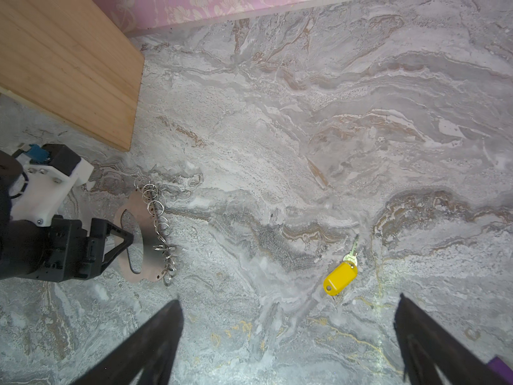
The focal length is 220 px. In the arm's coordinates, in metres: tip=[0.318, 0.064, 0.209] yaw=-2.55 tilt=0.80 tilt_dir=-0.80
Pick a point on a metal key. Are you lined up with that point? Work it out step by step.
Metal key: pixel (353, 250)
Where the gripper would land if lowered vertically: (313, 279)
Offset right in the picture ~ 0.053 m
Offset up in the picture ~ 0.032 m
Picture right, in the arm's axes = (cos(yaw), sin(yaw)) = (cos(-2.55), sin(-2.55)) = (-0.830, -0.558)
Picture up, in the arm's axes = (-sin(yaw), cos(yaw)) = (0.558, -0.830)
Move = offset right * picture right + offset up * picture up = 0.053 * (-0.830, -0.558) + 0.032 * (0.558, -0.830) = (-0.026, -0.056) m
New position = tip + move = (0.318, 0.064) + (-0.026, -0.056) = (0.292, 0.008) m
Distance to move = sqrt((-0.026)**2 + (-0.056)**2) = 0.062 m
Lined up (within 0.02 m)? 0.062 >= 0.02, so no
